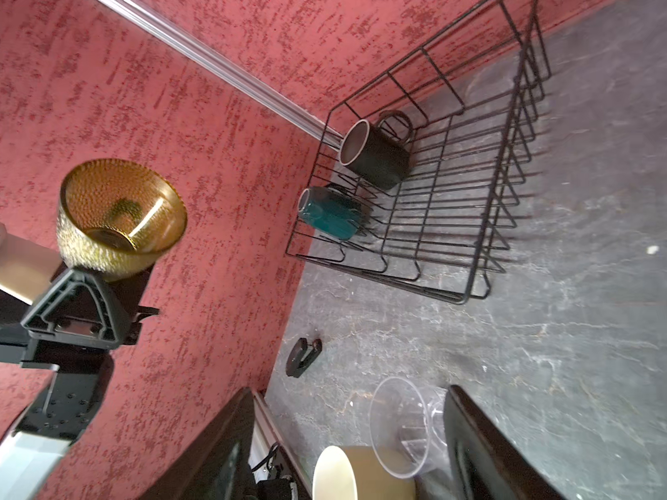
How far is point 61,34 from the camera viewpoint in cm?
57.1

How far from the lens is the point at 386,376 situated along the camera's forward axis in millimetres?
434

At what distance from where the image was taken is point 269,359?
825 millimetres

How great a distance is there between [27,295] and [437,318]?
444mm

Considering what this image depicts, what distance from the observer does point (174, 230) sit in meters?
0.223

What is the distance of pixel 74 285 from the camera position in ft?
0.691

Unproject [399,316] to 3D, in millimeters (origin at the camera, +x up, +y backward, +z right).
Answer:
(-99, -446, 107)

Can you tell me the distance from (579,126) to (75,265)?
1.611 ft

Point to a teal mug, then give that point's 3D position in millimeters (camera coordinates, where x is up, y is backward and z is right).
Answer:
(329, 213), at (66, -537, -6)

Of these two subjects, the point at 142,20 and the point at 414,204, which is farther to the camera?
the point at 142,20

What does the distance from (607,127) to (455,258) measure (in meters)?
0.207

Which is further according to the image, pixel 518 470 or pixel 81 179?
pixel 81 179

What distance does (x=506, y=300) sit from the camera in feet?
1.042

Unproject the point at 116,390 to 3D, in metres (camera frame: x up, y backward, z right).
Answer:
(-0.293, -0.651, -0.482)

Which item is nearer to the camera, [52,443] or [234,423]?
[234,423]

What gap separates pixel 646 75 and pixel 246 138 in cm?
74.4

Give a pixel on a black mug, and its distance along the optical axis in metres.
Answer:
[375,155], 0.459 metres

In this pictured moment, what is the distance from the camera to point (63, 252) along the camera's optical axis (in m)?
0.204

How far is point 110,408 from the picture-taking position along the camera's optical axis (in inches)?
25.44
